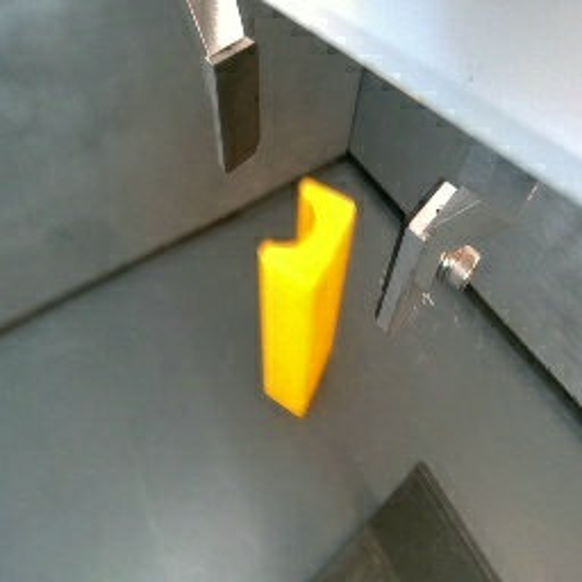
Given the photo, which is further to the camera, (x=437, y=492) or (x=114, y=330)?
(x=114, y=330)

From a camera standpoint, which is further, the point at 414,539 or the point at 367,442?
the point at 367,442

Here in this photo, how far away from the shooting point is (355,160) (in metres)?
0.354

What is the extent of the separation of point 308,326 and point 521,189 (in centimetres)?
10.1

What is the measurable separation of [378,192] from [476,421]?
17.4cm

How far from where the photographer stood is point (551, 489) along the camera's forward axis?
211 millimetres

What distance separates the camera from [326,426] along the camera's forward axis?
0.227 metres

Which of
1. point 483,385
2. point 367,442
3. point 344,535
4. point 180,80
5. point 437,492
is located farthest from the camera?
point 180,80

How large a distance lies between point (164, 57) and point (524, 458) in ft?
1.075

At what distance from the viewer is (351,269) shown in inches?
11.37

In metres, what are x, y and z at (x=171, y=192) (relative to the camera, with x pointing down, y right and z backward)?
(-0.061, -0.090, -0.284)

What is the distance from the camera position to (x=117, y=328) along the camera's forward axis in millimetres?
258

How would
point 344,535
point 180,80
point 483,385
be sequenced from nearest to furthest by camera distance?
point 344,535
point 483,385
point 180,80

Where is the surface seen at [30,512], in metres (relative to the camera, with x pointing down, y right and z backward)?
(0.093, -0.143, -0.199)

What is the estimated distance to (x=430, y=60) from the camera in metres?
0.069

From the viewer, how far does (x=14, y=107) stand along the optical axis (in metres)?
0.239

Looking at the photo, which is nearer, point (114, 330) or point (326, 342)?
point (326, 342)

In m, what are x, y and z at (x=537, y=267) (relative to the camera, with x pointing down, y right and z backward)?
(-0.014, 0.177, -0.246)

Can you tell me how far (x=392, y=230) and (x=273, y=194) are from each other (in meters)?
0.108

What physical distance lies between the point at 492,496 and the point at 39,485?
266mm

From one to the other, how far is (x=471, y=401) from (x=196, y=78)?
0.896ft

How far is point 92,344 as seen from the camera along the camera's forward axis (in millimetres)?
251

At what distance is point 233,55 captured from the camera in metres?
0.114
